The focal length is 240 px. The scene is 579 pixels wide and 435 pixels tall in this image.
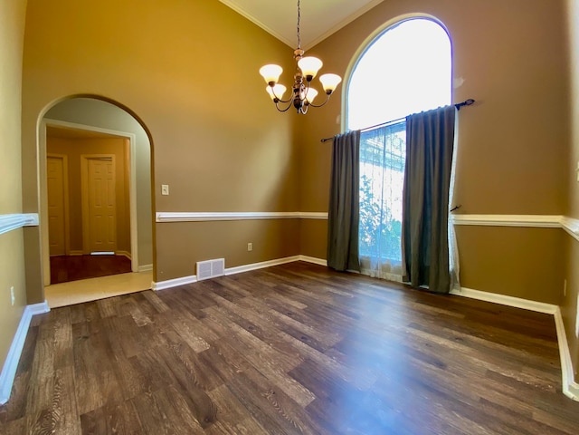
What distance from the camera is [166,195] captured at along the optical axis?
110 inches

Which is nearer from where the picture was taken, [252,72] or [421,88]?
[421,88]

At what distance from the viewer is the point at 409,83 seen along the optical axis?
9.84ft

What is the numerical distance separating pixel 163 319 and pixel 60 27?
2823 mm

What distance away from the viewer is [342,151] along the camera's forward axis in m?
3.53

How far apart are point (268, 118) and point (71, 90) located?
2.34m

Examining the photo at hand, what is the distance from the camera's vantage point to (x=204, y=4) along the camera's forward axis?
10.0ft

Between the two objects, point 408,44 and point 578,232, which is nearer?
point 578,232

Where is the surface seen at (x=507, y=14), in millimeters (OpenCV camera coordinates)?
(2088, -1940, 2270)

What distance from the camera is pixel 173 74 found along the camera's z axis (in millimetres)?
2840

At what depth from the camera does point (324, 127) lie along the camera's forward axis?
3.89m

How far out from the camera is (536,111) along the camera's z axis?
2.13 meters

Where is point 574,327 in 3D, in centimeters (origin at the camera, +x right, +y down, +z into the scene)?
(161, 62, 134)

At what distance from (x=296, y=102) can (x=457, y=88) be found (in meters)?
1.82

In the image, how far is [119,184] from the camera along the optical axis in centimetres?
489

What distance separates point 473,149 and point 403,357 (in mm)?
2220

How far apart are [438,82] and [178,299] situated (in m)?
3.78

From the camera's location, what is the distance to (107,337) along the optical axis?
1.73 meters

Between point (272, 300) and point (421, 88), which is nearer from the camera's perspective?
point (272, 300)

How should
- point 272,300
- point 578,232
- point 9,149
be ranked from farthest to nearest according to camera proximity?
point 272,300, point 9,149, point 578,232

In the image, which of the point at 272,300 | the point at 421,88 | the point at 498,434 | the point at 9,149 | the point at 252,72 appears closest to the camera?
the point at 498,434

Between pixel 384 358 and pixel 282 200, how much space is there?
2895 millimetres

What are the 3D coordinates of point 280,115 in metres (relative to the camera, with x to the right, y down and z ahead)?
(-0.14, -1.70, 3.96)
